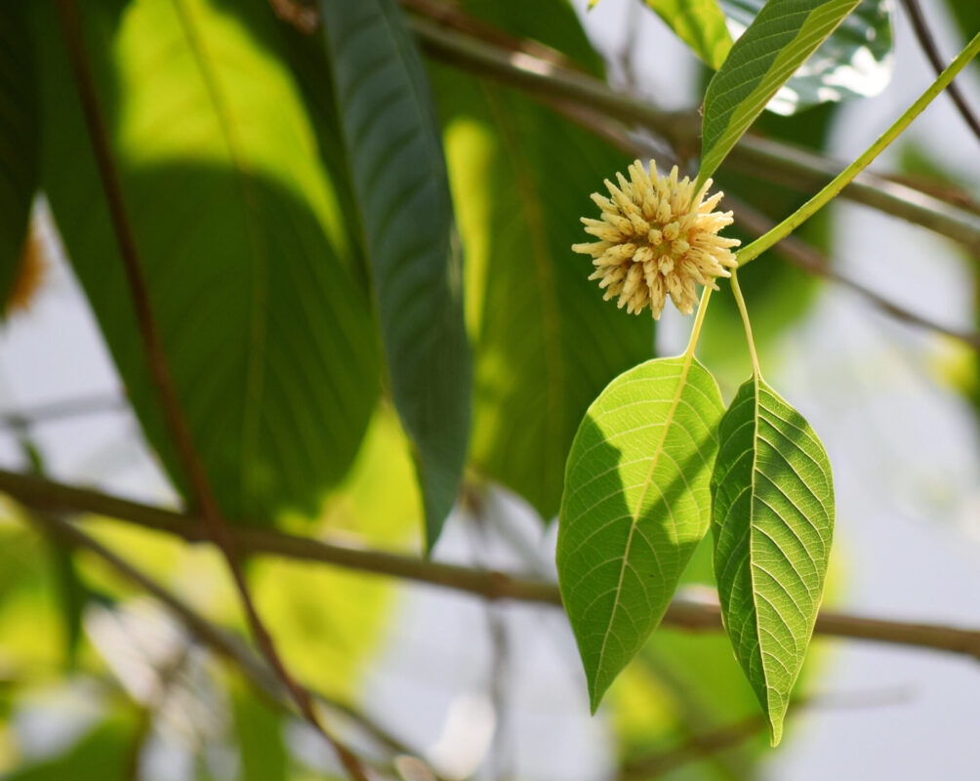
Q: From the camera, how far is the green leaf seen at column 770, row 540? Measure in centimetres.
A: 27 centimetres
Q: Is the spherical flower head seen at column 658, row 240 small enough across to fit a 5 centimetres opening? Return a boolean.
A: true
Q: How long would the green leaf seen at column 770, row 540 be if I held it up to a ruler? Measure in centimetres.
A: 7 centimetres
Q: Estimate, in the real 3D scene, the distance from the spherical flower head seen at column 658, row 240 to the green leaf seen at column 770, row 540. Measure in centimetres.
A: 6 centimetres
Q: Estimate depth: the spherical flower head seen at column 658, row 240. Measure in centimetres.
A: 28 centimetres
